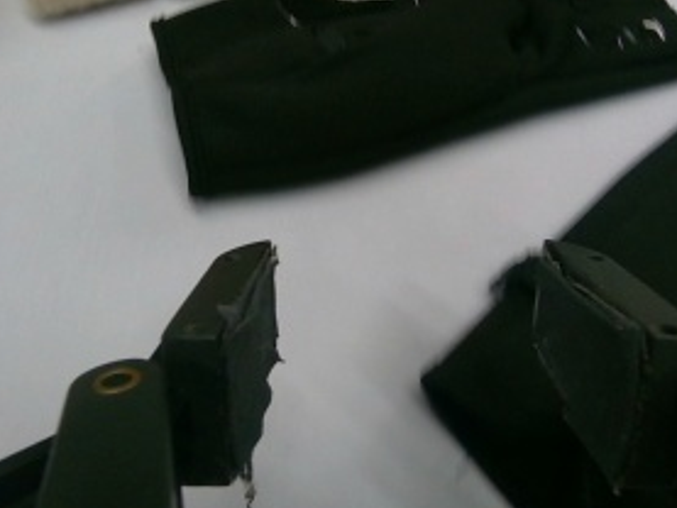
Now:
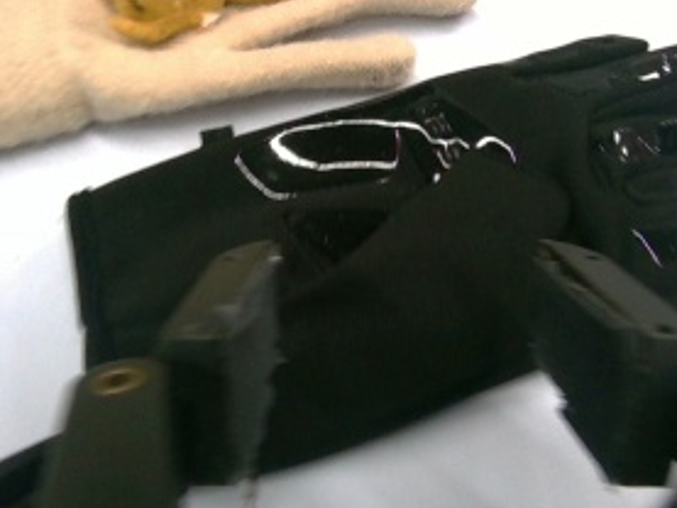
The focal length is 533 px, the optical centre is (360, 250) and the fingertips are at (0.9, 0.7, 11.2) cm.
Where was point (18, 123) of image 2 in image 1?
out of view
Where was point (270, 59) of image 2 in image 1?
out of view
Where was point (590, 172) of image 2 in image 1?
out of view
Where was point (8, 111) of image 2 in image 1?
out of view
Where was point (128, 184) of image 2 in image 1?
[196, 15]
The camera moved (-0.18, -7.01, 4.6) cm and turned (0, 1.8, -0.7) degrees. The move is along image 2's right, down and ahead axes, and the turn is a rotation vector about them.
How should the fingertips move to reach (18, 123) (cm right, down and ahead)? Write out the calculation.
Same point in image 1: out of view, so can't triangulate
Estimated depth ~ 16.1 cm
Right of the camera = (x - centre x) * depth / focal length = (18 - 360) * 16.1 / 533 = -10.3 cm
Down from the camera = (y - centre y) * depth / focal length = (123 - 250) * 16.1 / 533 = -3.8 cm
From the fingertips = (right, down, depth) - fingertips = (-10.3, -3.8, 16.1) - (0.9, 0.7, 11.2) = (-11.2, -4.5, 4.9) cm
Between the fingers? no
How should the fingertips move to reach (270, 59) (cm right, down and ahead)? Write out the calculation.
Same point in image 1: out of view, so can't triangulate
Estimated depth ~ 17.3 cm
Right of the camera = (x - centre x) * depth / focal length = (270 - 360) * 17.3 / 533 = -2.9 cm
Down from the camera = (y - centre y) * depth / focal length = (59 - 250) * 17.3 / 533 = -6.2 cm
From the fingertips = (right, down, depth) - fingertips = (-2.9, -6.2, 17.3) - (0.9, 0.7, 11.2) = (-3.8, -6.9, 6.1) cm
Between the fingers? no
